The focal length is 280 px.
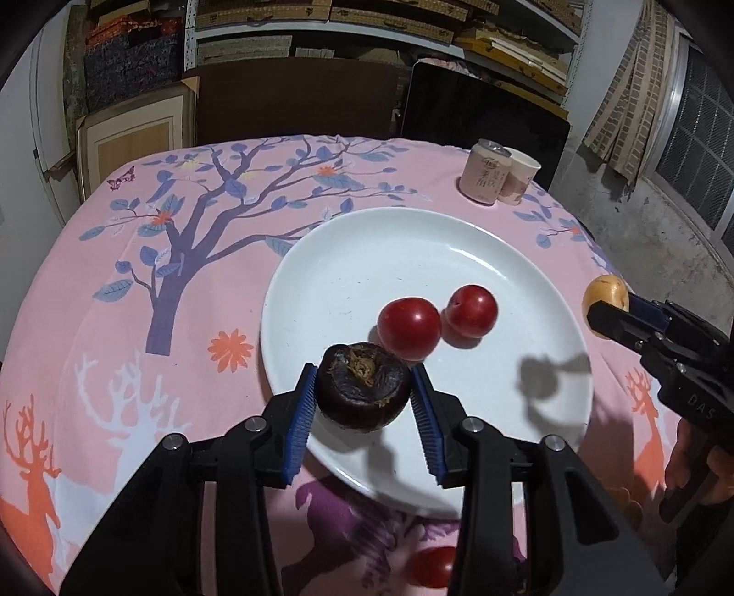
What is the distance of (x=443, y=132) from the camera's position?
40.88 inches

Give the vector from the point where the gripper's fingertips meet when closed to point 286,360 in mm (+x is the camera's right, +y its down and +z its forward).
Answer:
(-42, -3, 20)

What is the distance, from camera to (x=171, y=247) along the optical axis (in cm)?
22.9

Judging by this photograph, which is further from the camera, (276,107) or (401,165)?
(276,107)

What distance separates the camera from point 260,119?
3.001 ft

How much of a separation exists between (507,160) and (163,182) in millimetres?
494

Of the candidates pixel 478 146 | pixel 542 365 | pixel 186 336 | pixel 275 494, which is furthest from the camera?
pixel 478 146

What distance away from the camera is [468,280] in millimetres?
252

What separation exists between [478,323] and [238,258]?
0.202 m

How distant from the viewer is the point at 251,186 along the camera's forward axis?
0.317m

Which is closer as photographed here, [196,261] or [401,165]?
[196,261]

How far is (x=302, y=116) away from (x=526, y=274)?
1099 mm

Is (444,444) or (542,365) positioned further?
(542,365)

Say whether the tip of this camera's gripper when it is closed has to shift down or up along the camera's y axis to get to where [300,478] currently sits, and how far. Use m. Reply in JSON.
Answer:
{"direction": "down", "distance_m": 0.064}

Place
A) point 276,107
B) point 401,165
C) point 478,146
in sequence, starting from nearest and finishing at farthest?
point 478,146
point 401,165
point 276,107

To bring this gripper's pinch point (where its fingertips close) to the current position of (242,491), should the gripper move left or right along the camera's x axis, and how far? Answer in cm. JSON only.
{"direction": "left", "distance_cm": 2.7}

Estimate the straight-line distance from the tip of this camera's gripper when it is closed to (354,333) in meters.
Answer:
0.066

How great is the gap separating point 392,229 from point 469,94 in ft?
3.751

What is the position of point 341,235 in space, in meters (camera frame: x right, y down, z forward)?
(-0.018, -0.055, 0.228)

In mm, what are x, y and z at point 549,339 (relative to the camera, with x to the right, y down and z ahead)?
(166, 33, 211)

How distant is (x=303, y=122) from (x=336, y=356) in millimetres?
1173

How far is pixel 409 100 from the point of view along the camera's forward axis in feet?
3.008

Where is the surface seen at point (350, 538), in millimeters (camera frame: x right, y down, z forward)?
(-7, 129, 114)

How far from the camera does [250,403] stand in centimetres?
15.7

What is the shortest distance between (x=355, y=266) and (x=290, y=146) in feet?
0.981

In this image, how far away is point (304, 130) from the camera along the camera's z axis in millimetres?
1000

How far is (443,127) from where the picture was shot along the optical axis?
40.22 inches
